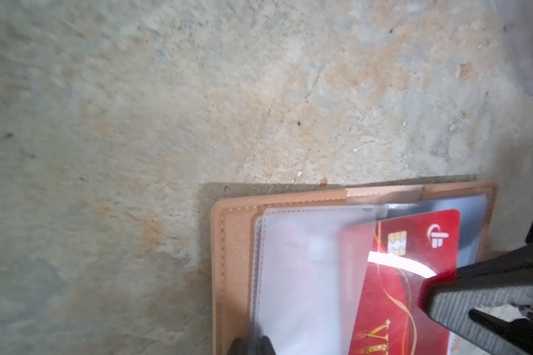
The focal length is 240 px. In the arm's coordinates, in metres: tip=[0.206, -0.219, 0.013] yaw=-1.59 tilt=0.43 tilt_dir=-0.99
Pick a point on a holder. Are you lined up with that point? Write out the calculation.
Holder: pixel (234, 250)
Going straight down, the gripper lands at: (239, 334)
Error right in the picture ≈ -0.004 m
Error up in the picture ≈ 0.039 m
Picture right, in the arm's axes = (cos(yaw), sin(yaw)) = (cos(-1.59), sin(-1.59)) = (-0.019, -1.000)
Picture up, in the arm's axes = (-sin(yaw), cos(yaw)) = (1.000, -0.019)
Move = error right × picture right + error up × picture up = -0.004 × (-0.019, -1.000) + 0.039 × (1.000, -0.019) = (0.039, 0.003) m
Target = tip + move = (0.206, -0.219) + (0.039, 0.003) = (0.245, -0.216) m
Distance to move = √(0.039² + 0.003²) = 0.039 m
Lined up (within 0.02 m)? 0.039 ≥ 0.02, so no
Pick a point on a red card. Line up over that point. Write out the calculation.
Red card: pixel (401, 310)
Going straight down, the gripper lands at: (239, 334)
Error right in the picture ≈ 0.076 m
Error up in the picture ≈ 0.002 m
Picture right, in the arm's axes = (cos(yaw), sin(yaw)) = (cos(-1.59), sin(-1.59)) = (-0.019, -1.000)
Picture up, in the arm's axes = (-sin(yaw), cos(yaw)) = (1.000, -0.019)
Move = error right × picture right + error up × picture up = 0.076 × (-0.019, -1.000) + 0.002 × (1.000, -0.019) = (0.001, -0.076) m
Target = tip + move = (0.206, -0.219) + (0.001, -0.076) = (0.207, -0.295) m
Distance to move = √(0.001² + (-0.076)²) = 0.076 m
Lined up to begin with (within 0.02 m)? 0.076 ≥ 0.02, so no
